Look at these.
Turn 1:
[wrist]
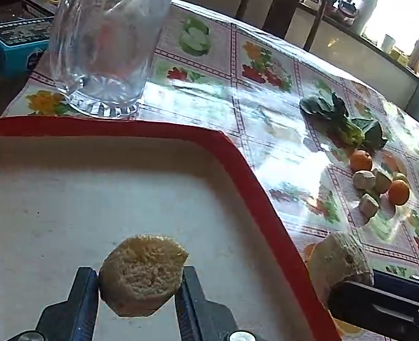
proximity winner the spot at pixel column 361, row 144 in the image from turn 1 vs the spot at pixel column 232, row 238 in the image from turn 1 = spot at pixel column 232, row 238 in the image from turn 1
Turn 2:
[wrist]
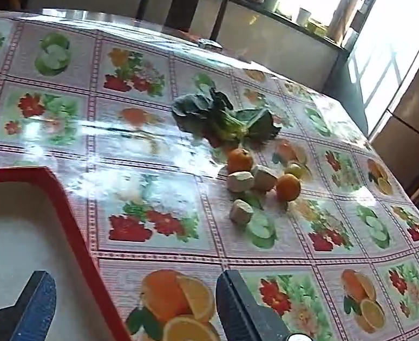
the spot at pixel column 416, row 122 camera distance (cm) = 152.7
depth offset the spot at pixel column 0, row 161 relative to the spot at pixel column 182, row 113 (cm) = -19.1
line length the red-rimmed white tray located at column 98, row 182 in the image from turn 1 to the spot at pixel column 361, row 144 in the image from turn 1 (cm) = 43.4
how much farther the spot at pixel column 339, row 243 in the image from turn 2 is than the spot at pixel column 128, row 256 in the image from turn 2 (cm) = 15.3
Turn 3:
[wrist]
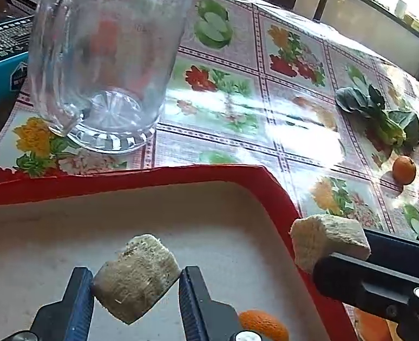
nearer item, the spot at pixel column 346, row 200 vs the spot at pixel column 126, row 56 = spot at pixel column 126, row 56
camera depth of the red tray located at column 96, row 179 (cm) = 18.3
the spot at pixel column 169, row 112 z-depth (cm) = 29.6
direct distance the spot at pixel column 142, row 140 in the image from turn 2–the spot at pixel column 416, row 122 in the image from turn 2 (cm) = 166.9
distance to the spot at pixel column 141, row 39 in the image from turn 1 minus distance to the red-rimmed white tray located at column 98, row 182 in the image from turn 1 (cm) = 4.0
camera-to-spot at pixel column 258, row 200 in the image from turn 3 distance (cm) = 24.0
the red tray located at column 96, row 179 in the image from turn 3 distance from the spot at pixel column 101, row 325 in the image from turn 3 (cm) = 8.2
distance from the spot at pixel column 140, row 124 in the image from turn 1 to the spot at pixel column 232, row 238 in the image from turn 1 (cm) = 11.6
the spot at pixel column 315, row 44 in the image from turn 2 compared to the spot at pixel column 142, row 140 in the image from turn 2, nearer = spot at pixel column 142, row 140 in the image from turn 2
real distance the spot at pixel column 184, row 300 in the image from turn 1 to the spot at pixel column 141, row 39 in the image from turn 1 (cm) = 24.1
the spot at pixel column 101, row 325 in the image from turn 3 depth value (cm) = 15.2
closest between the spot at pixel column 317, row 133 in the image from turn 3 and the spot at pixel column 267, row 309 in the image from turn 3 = spot at pixel column 267, row 309 in the image from turn 3
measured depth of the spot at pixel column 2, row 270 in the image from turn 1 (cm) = 15.4
